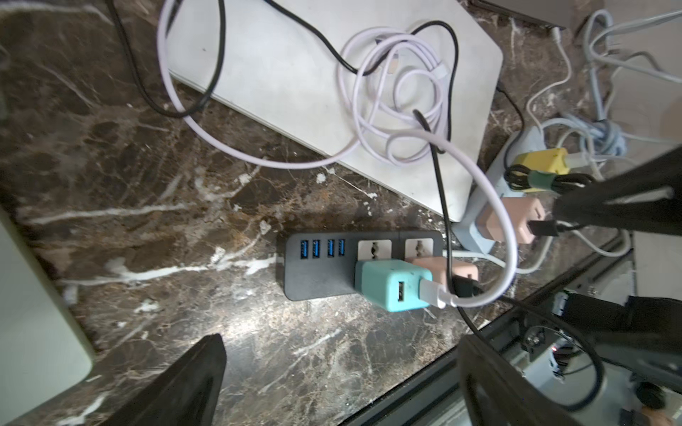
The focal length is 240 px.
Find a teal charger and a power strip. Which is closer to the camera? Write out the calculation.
Teal charger: pixel (387, 280), depth ~ 15.9 cm
Power strip: pixel (320, 255), depth ~ 18.6 cm
Compare the depths: 15.9 < 18.6
Closer: teal charger
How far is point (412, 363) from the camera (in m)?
0.264
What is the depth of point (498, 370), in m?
0.073
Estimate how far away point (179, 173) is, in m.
0.171
